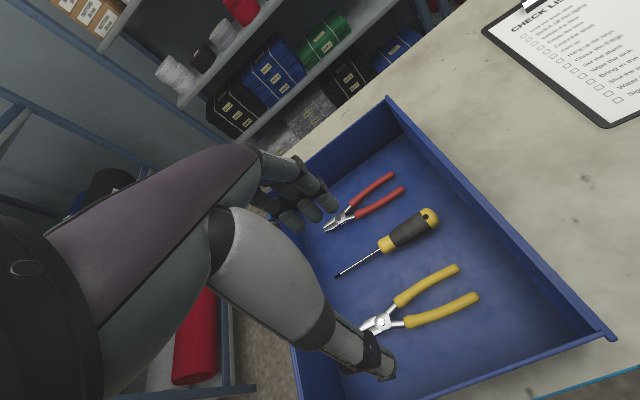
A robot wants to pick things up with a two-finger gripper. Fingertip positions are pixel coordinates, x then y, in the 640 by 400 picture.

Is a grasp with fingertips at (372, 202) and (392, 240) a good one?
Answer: No

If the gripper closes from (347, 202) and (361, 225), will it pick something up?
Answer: Yes

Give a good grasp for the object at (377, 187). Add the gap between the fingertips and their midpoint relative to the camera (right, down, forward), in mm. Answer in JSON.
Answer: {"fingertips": [[352, 193], [371, 225]], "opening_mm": 88, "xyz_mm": [79, 16, 506]}

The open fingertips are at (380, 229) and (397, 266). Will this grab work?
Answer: Yes

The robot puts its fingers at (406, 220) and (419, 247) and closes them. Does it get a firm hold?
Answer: Yes

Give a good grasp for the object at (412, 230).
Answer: [[390, 229], [418, 251]]

